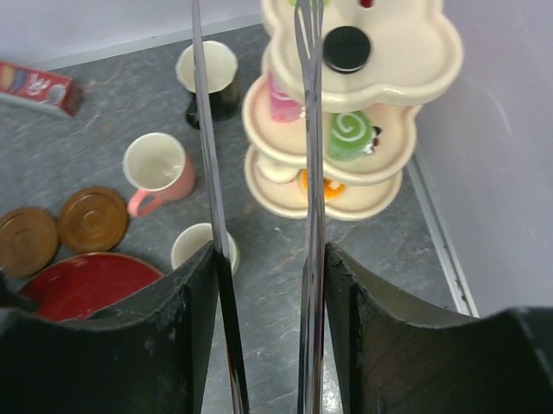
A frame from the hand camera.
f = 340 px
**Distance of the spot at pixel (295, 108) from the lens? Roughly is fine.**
Depth: 40 cm.

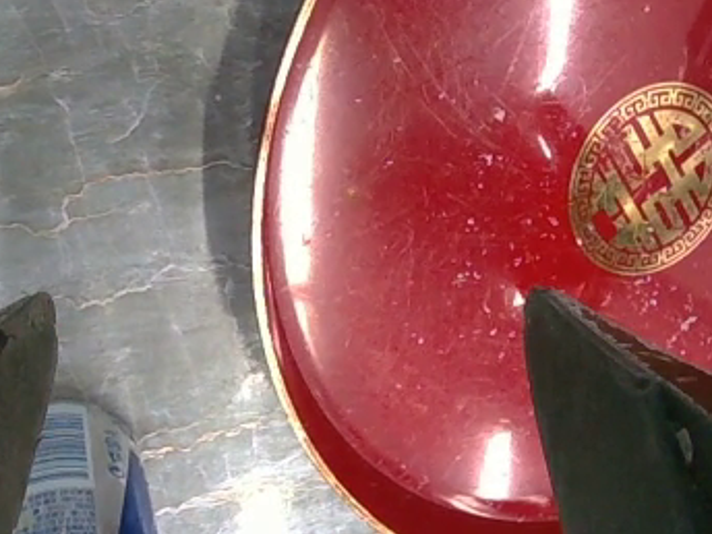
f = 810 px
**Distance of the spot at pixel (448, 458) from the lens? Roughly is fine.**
Depth: 30 cm.

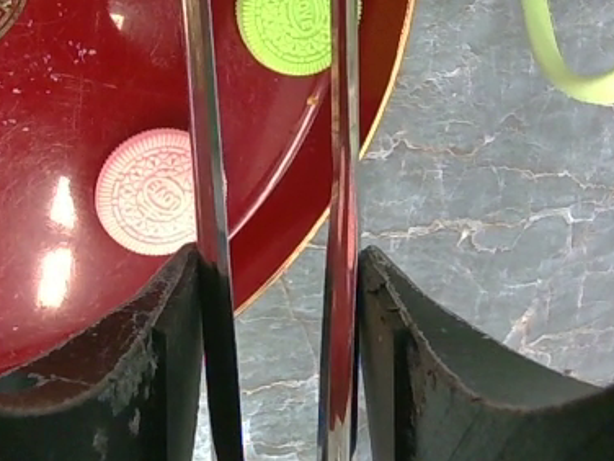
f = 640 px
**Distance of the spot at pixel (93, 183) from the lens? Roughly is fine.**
Depth: 21 cm.

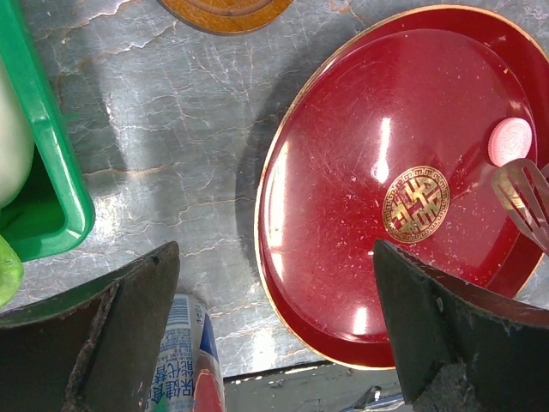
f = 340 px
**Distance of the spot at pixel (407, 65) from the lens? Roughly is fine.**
Depth: 25 cm.

